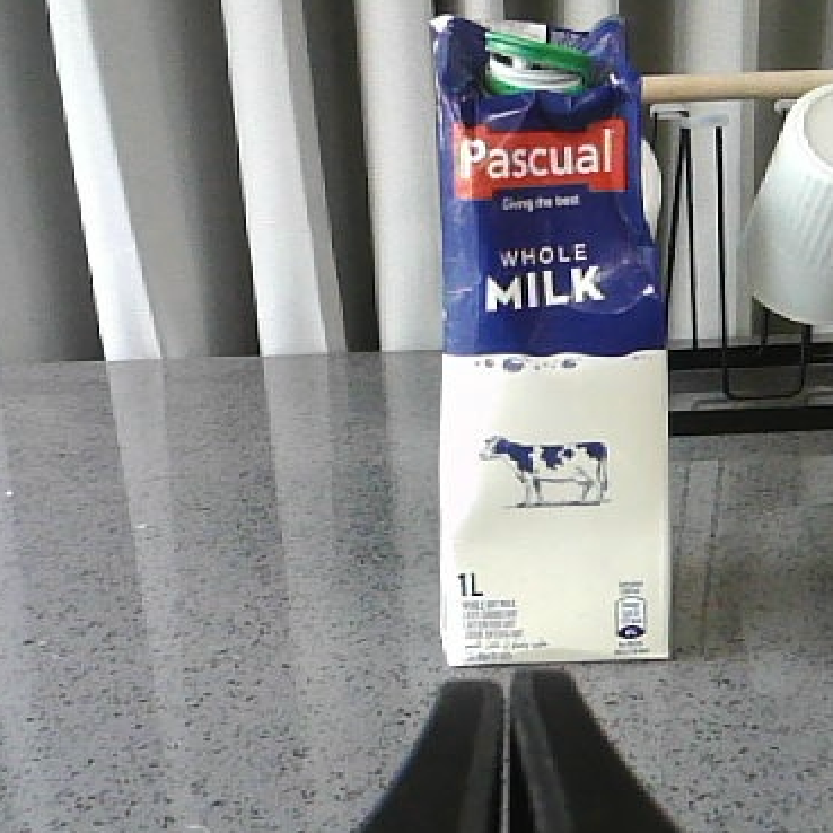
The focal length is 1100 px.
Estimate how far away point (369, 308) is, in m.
0.774
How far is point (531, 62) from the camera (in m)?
0.308
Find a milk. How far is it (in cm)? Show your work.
Pixel: (551, 362)
Edges: (444, 341), (665, 338)
Span in the image = sqrt((665 - 444)^2 + (341 - 338)^2) = 221 px
Real span ≈ 6.4 cm
Depth = focal length * real span / span in the image = 1100 * 6.4 / 221 = 31.9 cm
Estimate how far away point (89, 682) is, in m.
0.367
